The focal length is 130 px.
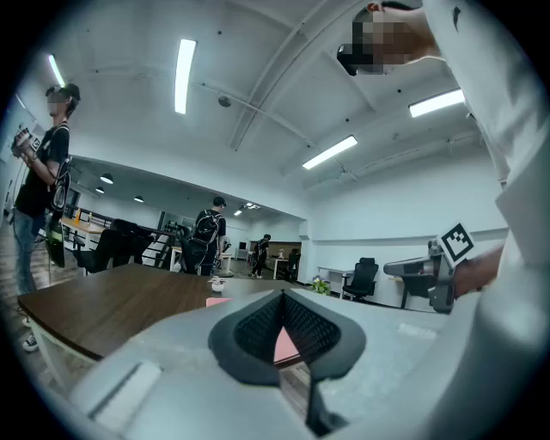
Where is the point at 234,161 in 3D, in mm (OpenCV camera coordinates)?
(-1092, -1511, 2980)

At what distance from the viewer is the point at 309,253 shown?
383.2 centimetres

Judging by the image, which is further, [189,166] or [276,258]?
[276,258]

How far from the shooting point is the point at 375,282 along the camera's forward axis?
6.161 ft

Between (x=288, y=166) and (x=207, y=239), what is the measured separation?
2.856 m

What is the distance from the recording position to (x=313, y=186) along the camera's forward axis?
371.9 cm

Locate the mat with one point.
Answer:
(217, 302)

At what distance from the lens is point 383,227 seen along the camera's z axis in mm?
2283

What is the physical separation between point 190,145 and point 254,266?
3827mm

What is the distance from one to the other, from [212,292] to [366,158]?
347.8cm

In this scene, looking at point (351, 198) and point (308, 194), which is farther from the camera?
point (308, 194)

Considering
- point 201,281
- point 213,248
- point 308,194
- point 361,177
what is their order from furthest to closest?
point 308,194 > point 361,177 > point 213,248 > point 201,281

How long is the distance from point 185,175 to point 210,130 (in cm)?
124.6

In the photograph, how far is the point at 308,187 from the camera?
3.873 m

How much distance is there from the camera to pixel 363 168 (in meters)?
2.532

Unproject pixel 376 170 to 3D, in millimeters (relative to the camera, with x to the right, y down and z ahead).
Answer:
(2370, -1235, 2527)

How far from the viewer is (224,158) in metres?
2.858

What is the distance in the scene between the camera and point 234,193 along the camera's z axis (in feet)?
9.629
